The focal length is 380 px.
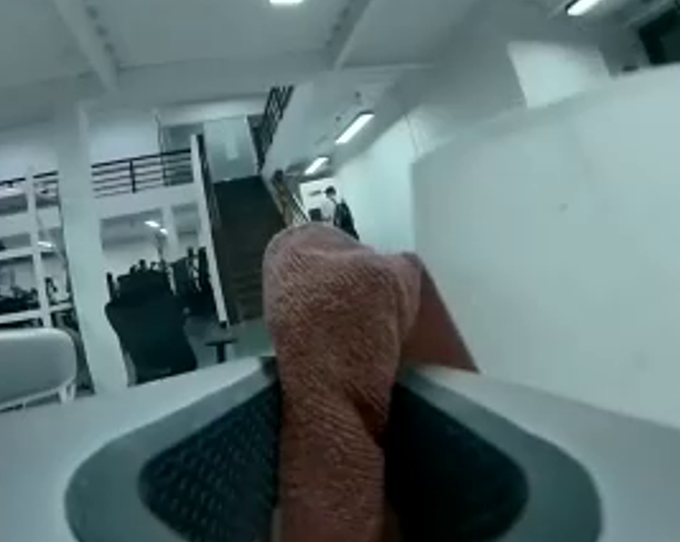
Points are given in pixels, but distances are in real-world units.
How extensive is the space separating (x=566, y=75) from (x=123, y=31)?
146.89 inches

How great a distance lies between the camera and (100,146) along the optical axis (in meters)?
5.042

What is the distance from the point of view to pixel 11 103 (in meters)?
2.406

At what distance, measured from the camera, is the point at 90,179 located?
8.742 ft

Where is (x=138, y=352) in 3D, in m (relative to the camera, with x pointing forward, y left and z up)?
(2.102, 1.134, -0.503)

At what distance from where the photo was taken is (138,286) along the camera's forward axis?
7.280 feet

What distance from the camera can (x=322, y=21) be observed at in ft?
8.786

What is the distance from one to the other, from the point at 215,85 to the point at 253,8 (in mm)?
820

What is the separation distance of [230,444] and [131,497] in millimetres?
25

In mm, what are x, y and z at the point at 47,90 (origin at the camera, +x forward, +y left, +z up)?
(2473, 2461, 1365)

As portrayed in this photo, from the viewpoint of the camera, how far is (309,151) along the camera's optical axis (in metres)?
5.005

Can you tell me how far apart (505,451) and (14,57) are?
3.473m

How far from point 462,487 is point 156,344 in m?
2.398

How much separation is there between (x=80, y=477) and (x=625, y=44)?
4966 millimetres

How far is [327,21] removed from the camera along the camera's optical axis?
2691 mm

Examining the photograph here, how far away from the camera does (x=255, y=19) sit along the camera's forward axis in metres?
2.460

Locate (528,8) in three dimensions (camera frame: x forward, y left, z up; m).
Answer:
(2.760, -1.775, 2.308)

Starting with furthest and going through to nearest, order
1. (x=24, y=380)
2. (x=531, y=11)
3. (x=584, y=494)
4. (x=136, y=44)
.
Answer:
1. (x=531, y=11)
2. (x=136, y=44)
3. (x=24, y=380)
4. (x=584, y=494)

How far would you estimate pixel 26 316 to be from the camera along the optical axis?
2.260 m

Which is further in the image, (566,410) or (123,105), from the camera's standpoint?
(123,105)

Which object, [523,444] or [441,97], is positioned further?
[441,97]

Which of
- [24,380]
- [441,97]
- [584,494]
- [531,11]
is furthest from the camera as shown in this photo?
[441,97]
